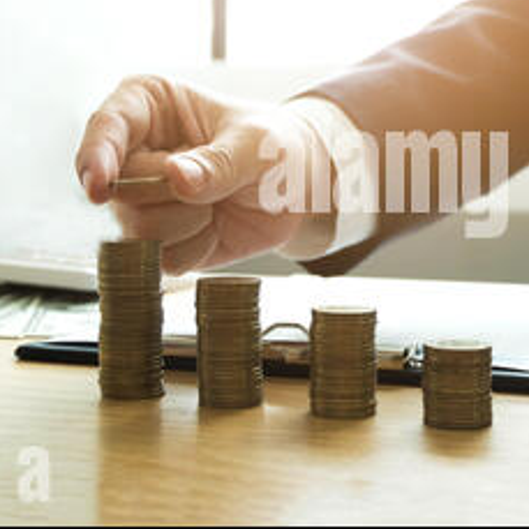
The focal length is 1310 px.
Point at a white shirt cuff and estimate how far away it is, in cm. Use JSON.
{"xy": [347, 183], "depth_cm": 71.7}
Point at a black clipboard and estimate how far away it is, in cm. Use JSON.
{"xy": [400, 377], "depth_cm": 56.8}
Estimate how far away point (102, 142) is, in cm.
60.7
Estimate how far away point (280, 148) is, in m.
0.651
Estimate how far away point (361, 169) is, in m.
0.724
